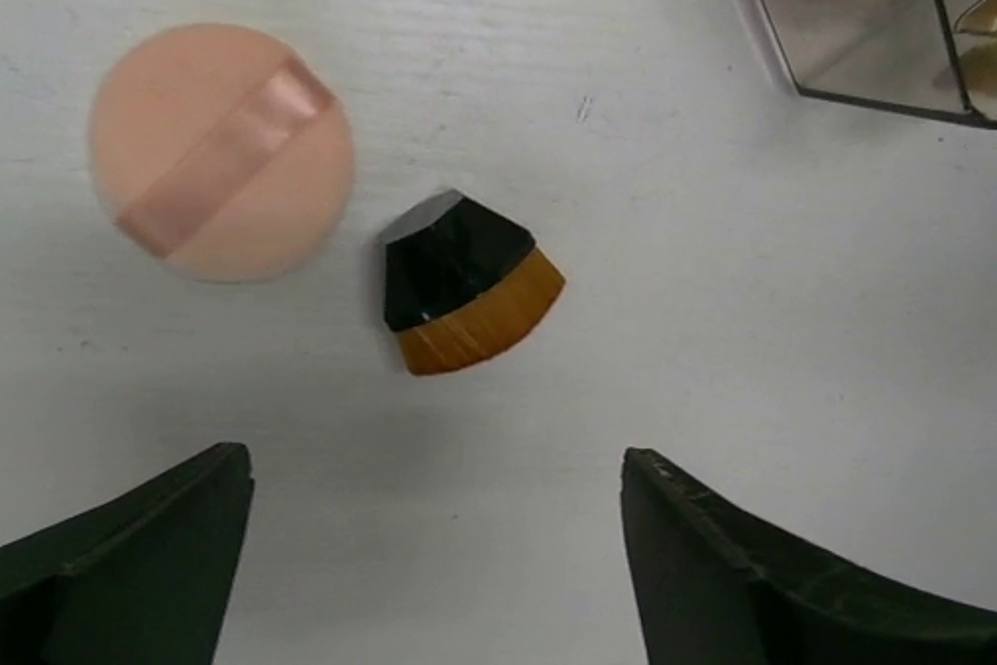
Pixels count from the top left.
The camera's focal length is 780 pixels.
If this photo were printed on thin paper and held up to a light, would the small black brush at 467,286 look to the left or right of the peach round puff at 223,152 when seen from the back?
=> left
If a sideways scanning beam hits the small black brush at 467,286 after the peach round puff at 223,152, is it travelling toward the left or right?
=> right
